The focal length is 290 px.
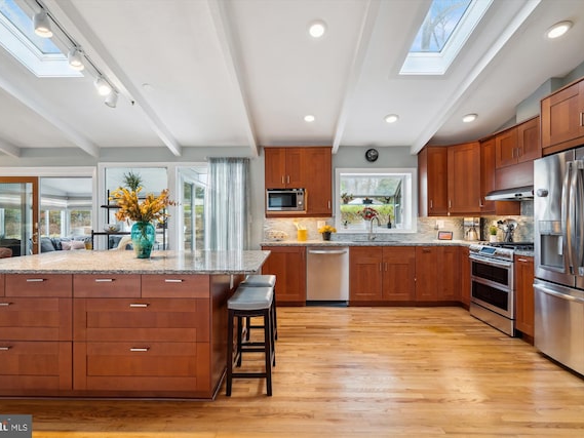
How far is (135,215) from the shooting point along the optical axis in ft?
7.64

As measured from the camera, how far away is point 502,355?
2.68 metres

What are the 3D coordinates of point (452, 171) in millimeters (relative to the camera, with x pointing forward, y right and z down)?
(4300, 2320, -686)

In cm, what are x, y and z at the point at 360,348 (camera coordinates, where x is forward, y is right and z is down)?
(280, 65, 122)

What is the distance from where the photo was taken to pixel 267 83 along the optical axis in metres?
3.36

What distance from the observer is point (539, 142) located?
9.57 ft

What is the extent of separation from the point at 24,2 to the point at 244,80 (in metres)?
1.84

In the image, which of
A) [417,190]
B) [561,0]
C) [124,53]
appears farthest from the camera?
[417,190]

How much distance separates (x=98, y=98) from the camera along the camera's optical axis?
3.64 meters

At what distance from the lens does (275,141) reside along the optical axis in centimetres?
465

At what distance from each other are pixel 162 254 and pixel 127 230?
2735 millimetres

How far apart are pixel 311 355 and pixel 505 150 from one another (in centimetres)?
337

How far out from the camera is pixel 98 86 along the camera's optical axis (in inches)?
112

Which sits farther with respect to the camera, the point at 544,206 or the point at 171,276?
the point at 544,206

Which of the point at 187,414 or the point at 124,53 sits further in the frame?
the point at 124,53

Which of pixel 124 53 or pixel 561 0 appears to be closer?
pixel 561 0

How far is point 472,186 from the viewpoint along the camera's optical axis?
4.21m

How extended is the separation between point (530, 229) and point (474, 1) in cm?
271

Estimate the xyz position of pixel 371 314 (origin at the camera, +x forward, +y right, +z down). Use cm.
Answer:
(384, 102, 124)

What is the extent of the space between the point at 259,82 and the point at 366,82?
121cm

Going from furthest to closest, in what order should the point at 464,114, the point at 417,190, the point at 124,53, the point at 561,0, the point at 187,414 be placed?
the point at 417,190
the point at 464,114
the point at 124,53
the point at 561,0
the point at 187,414

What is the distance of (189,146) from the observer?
477 cm

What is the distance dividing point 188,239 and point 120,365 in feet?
10.5
